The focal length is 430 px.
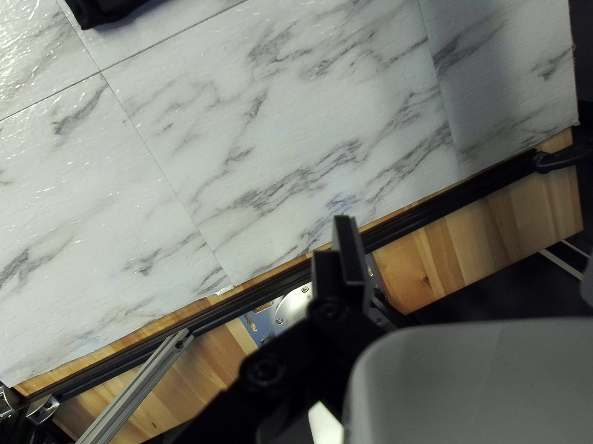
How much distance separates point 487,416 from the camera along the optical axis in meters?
0.064

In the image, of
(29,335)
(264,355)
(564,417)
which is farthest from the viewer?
(29,335)

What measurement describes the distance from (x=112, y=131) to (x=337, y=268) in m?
0.371

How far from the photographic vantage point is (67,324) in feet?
1.672

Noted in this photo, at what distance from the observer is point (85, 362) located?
540 mm

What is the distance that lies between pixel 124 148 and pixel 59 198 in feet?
0.287

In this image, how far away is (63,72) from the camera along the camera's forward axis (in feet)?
1.300

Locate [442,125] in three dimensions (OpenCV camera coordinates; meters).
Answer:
(0.165, -0.109, 0.492)

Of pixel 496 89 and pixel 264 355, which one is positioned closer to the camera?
pixel 264 355

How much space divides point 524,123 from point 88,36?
18.59 inches

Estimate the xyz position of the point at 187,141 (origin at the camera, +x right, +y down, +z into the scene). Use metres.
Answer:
(-0.112, -0.083, 0.445)

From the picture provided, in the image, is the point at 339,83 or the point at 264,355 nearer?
the point at 264,355

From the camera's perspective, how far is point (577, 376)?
0.069 metres

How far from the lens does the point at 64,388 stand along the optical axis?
1.774ft

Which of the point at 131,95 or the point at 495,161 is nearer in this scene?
the point at 131,95

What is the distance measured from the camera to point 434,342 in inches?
3.02

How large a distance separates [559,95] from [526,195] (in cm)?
12.6

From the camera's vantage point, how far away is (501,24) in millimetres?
456

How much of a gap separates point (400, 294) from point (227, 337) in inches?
9.45

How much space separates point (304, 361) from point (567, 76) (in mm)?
539

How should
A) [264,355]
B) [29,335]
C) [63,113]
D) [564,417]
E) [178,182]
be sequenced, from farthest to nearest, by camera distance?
[29,335] → [178,182] → [63,113] → [264,355] → [564,417]

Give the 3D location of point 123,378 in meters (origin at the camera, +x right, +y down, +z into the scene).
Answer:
(-0.226, 0.204, 0.563)

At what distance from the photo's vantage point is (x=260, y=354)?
0.098 metres
